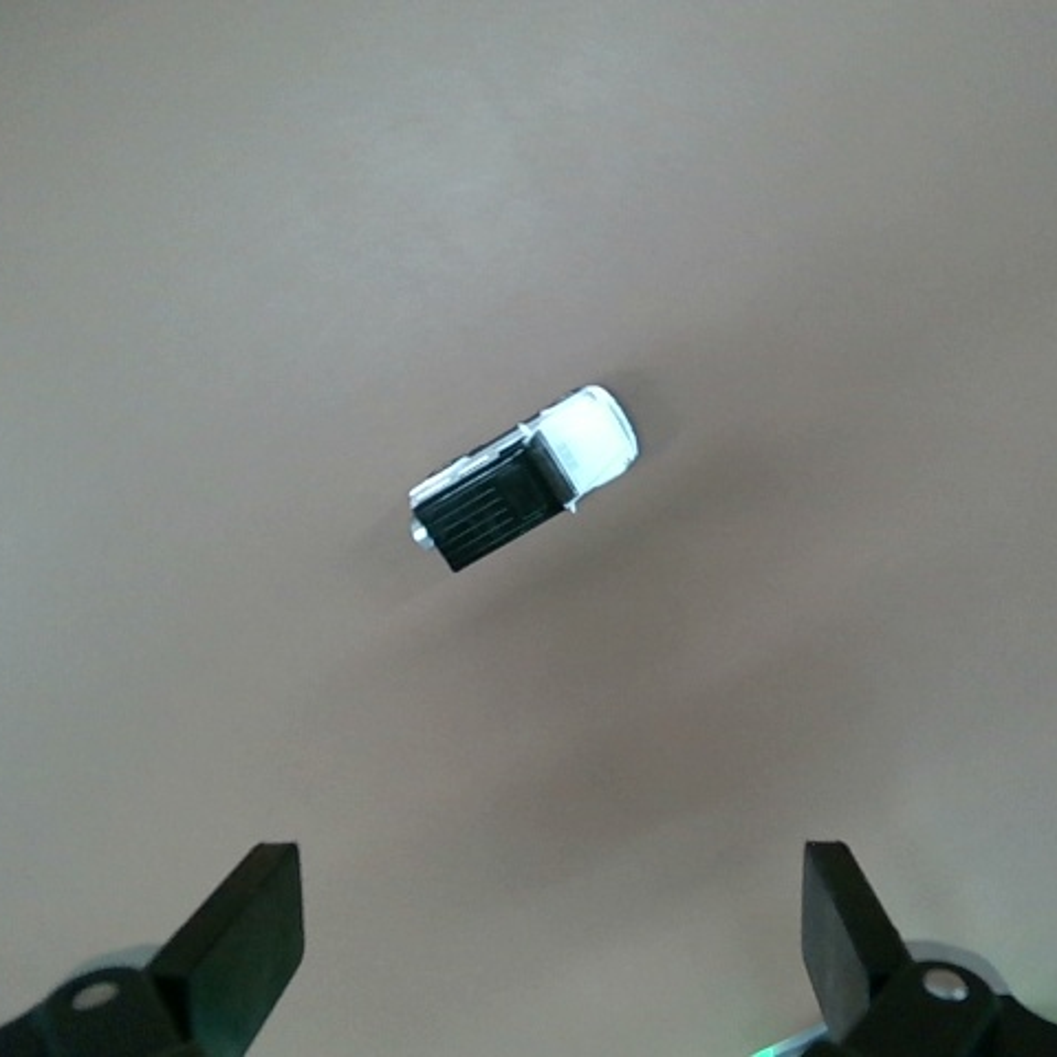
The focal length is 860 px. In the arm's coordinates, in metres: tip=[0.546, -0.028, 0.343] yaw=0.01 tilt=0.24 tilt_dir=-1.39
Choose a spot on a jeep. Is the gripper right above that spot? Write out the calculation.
Jeep: at (522, 481)
Going straight down, the gripper lands at: (562, 467)
Gap right in the image ≈ -0.021 m
Gap up in the image ≈ -0.005 m
Image right, in the arm's axes = (cos(yaw), sin(yaw)) = (cos(0.01), sin(0.01)) = (1.000, 0.010)
Image up, in the arm's axes = (-sin(yaw), cos(yaw)) = (-0.010, 1.000)
Move = gap right × image right + gap up × image up = -0.021 × (1.000, 0.010) + (-0.005) × (-0.010, 1.000) = (-0.021, -0.005) m
New position = tip + move = (0.546, -0.028) + (-0.021, -0.005) = (0.525, -0.033) m
Length of the move = √((-0.021)² + (-0.005)²) = 0.022 m
Lined up (within 0.02 m)? 0.022 ≥ 0.02, so no
